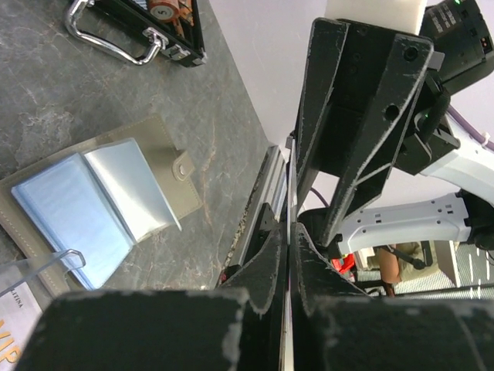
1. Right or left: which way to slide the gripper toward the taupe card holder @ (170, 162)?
left
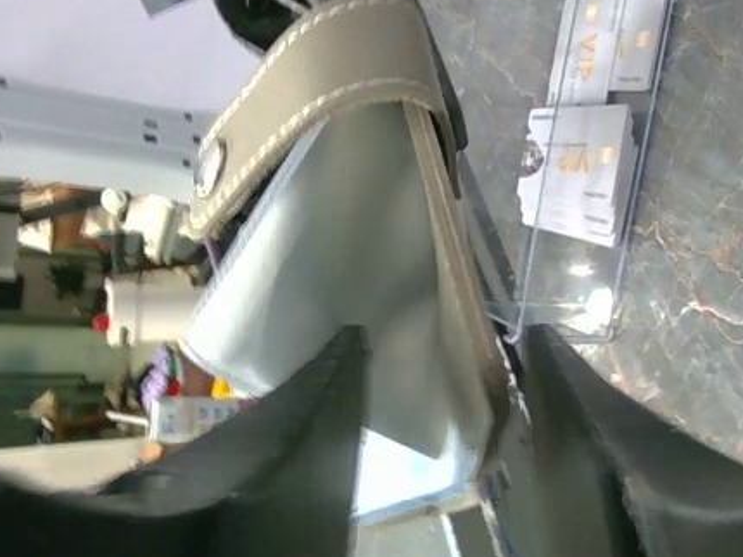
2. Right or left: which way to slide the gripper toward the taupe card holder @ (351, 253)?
left
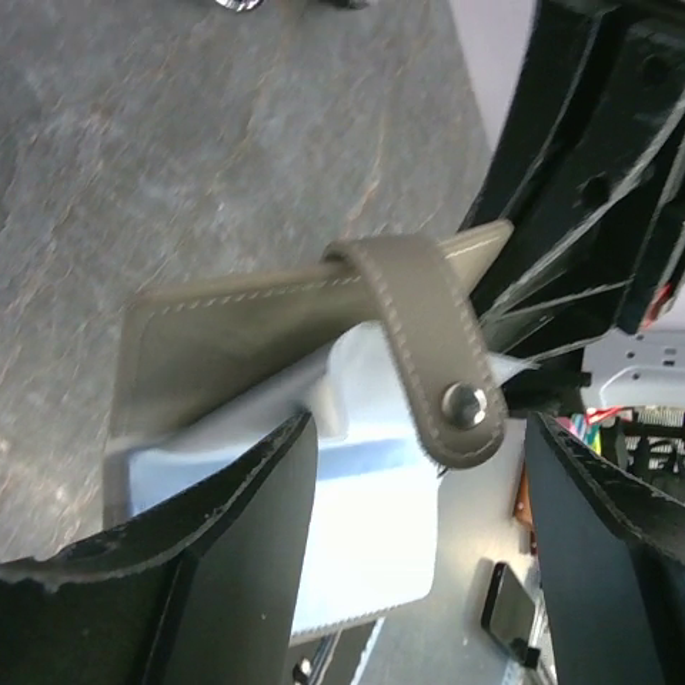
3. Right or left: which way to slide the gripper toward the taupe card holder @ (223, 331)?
left
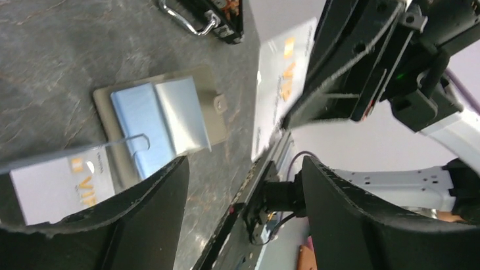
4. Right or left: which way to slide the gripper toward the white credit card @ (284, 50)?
right
